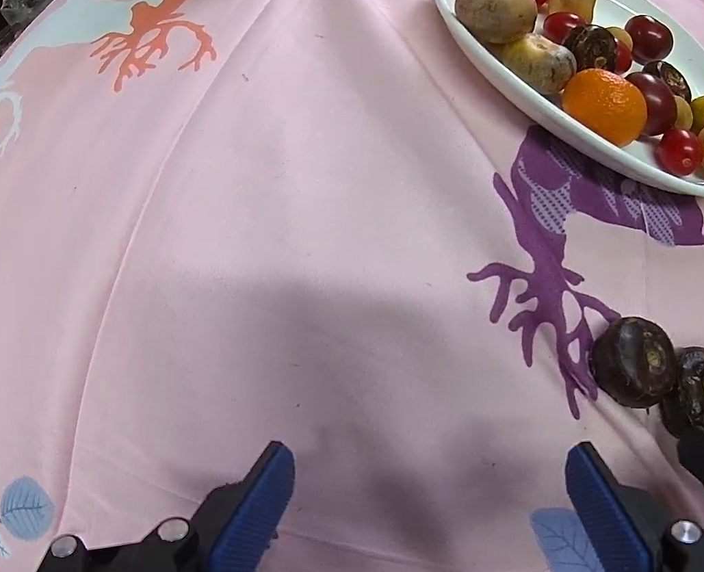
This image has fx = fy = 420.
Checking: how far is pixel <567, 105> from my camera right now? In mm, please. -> 180 mm
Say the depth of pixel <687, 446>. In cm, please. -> 11.9 cm
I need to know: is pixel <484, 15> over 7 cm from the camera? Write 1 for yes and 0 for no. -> 1
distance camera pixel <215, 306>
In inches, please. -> 6.4 in
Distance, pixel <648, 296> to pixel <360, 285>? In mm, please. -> 145 mm
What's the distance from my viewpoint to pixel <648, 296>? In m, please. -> 0.174 m
